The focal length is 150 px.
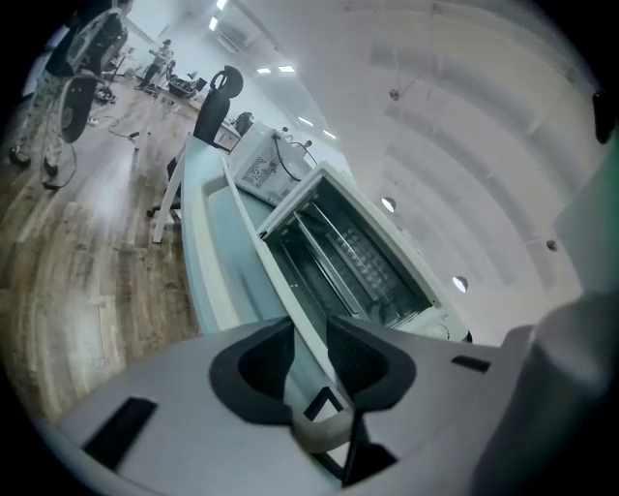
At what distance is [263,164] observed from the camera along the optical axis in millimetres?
463

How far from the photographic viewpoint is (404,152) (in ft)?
10.86

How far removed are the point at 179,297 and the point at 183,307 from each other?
0.217 feet

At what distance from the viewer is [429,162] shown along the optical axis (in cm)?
277.6

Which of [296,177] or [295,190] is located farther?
[296,177]

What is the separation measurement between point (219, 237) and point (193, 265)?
0.10 m

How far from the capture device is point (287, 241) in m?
0.41

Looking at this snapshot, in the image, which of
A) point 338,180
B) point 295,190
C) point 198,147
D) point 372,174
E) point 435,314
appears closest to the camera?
point 435,314

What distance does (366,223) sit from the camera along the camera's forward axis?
0.823 feet

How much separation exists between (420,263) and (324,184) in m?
0.24

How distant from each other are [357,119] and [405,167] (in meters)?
2.24

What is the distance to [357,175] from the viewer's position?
14.506 ft

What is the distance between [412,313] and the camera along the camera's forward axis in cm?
21.1

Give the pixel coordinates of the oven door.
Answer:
(276,281)

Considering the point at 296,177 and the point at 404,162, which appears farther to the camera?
the point at 404,162

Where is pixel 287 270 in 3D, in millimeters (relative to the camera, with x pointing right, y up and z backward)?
(-55, -63, -365)

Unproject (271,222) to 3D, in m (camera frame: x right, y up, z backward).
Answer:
(-0.090, 0.056, -0.335)

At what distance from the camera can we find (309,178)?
0.971 feet
